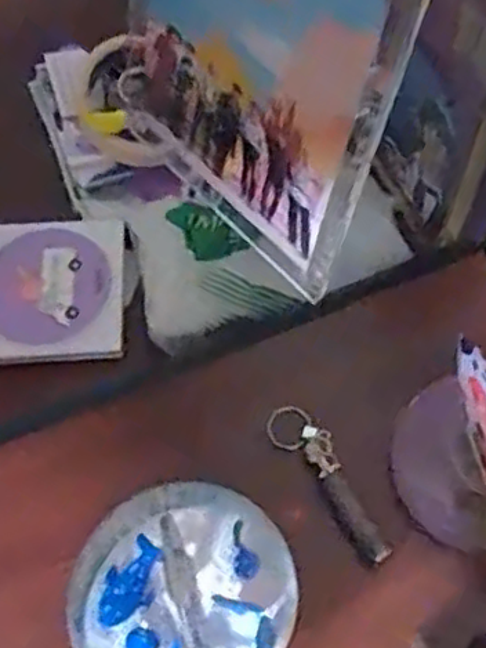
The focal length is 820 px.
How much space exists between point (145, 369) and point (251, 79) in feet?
0.909

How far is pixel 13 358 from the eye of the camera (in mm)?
547

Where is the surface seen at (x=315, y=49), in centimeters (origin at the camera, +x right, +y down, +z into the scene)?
(2.3, -8.7, 25.5)

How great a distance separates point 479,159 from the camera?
1.634 feet

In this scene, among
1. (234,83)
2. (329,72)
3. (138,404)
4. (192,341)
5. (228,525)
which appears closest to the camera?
(329,72)

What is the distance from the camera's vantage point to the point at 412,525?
1.475ft

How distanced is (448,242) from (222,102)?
0.290m

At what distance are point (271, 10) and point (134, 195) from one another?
0.341 meters

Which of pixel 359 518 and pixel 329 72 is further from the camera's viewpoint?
pixel 359 518

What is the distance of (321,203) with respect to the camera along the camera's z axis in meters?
0.292

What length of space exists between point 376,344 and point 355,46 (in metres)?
0.268

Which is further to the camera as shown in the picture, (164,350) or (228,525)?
(164,350)

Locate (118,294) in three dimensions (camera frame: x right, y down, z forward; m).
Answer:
(-0.084, -0.020, 0.570)

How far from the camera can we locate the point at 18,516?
0.468 metres

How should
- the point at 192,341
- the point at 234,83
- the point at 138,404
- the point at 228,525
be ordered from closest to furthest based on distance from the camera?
the point at 234,83, the point at 228,525, the point at 138,404, the point at 192,341

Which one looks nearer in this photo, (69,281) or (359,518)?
(359,518)

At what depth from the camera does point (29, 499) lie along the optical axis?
18.60 inches

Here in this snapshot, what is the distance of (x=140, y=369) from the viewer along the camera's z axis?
20.79 inches

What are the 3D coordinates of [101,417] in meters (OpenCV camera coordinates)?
(-0.082, 0.054, 0.491)

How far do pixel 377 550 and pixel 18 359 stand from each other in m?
0.263

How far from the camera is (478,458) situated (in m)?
0.437

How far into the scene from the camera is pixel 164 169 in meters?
0.578

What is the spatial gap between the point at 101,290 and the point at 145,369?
2.90 inches
